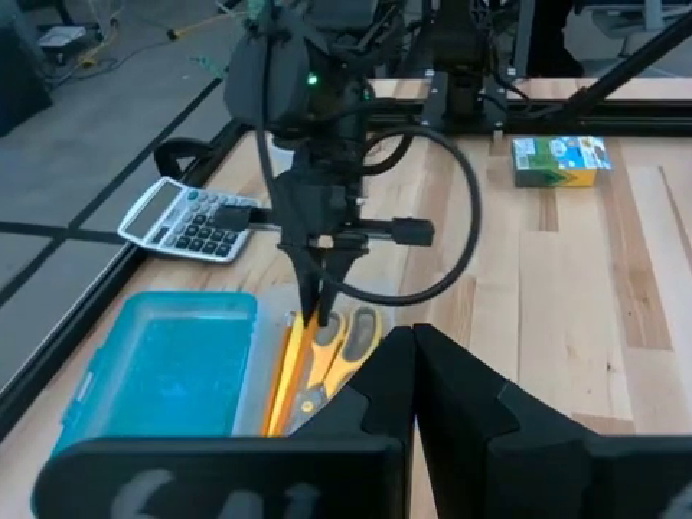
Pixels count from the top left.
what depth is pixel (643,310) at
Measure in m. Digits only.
0.441

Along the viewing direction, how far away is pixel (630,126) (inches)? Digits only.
25.7

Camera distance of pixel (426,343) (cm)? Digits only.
9.2

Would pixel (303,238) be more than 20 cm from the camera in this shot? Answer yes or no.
yes

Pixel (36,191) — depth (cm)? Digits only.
271.7

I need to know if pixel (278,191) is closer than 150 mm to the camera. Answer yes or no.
no

